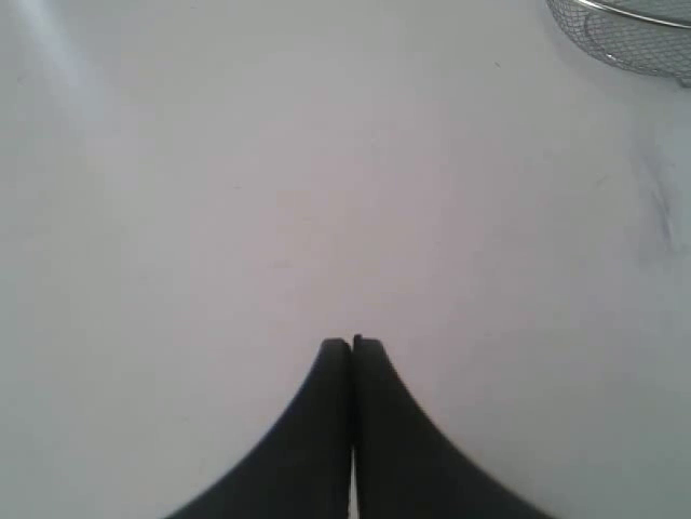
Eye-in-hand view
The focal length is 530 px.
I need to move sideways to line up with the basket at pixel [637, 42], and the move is one hundred sixty-nine millimetres right.
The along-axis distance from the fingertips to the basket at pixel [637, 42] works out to two hundred thirty millimetres.
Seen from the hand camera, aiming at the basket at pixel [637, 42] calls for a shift up.
